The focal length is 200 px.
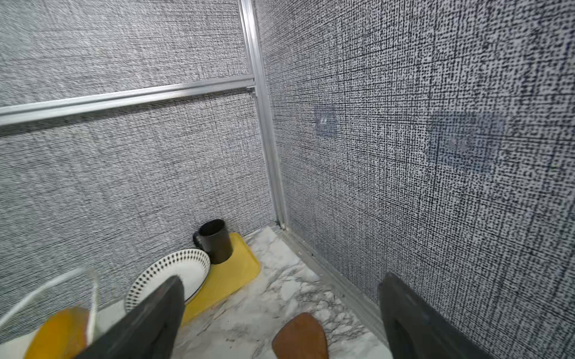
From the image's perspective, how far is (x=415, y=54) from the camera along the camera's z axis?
0.268m

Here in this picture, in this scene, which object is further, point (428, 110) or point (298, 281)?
point (298, 281)

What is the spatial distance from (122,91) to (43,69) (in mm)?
136

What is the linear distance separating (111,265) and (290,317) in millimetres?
519

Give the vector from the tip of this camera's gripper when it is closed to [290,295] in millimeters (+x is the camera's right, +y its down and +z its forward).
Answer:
(23, 221, 390)

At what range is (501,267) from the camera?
10.10 inches

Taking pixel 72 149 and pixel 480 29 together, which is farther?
pixel 72 149

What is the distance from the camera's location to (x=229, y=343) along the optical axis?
406 millimetres

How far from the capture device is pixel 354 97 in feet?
1.199

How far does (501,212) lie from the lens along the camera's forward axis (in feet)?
0.794

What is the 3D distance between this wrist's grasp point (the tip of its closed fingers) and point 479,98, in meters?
0.293

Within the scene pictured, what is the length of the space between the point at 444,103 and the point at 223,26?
1.856 ft

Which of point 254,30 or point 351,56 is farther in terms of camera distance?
point 254,30

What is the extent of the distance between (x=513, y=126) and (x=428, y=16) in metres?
0.152

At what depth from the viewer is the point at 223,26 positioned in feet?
1.844

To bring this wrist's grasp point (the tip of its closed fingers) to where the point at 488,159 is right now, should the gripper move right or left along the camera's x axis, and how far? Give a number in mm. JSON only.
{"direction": "right", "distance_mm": 245}

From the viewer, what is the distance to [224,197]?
0.691 meters

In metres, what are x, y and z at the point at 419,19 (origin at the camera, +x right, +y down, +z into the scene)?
(0.176, -0.183, 0.254)

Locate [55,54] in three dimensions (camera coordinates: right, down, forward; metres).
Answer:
(-0.468, -0.234, 0.417)

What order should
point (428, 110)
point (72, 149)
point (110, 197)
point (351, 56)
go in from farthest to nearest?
point (110, 197)
point (72, 149)
point (351, 56)
point (428, 110)

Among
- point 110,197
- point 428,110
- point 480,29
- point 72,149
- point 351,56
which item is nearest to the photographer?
point 480,29

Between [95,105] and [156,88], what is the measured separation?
0.428ft

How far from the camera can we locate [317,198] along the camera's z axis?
0.570m

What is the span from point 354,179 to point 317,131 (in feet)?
0.447

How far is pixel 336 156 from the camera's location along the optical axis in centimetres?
45.0

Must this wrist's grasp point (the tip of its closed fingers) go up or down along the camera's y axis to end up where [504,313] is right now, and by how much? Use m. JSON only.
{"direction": "down", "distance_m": 0.122}

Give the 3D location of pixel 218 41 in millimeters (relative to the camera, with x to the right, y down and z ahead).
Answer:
(-173, -348, 563)
